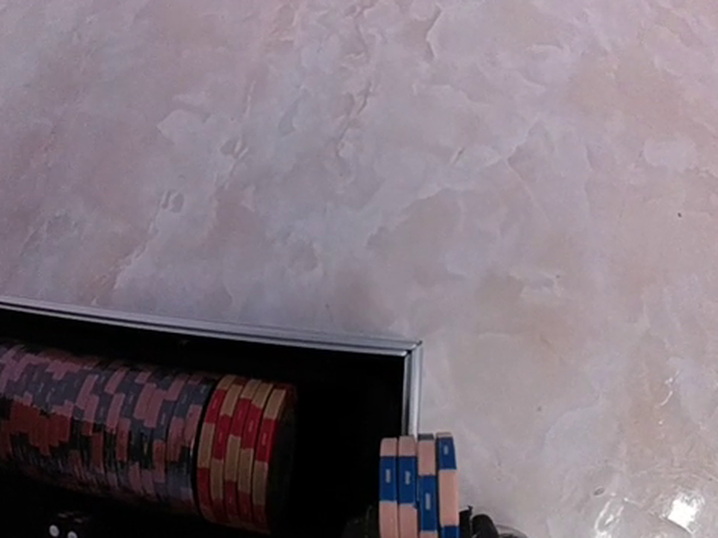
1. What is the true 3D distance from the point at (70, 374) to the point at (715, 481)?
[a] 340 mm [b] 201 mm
[b]
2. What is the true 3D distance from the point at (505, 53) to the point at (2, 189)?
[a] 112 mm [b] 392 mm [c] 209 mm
[c]
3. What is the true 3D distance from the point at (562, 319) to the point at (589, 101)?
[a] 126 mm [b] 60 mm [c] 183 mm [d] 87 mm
[d]
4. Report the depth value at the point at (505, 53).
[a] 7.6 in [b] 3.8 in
[a]
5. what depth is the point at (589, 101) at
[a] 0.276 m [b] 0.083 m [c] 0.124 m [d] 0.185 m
[d]
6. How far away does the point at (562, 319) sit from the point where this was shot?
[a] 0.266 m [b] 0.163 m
[b]
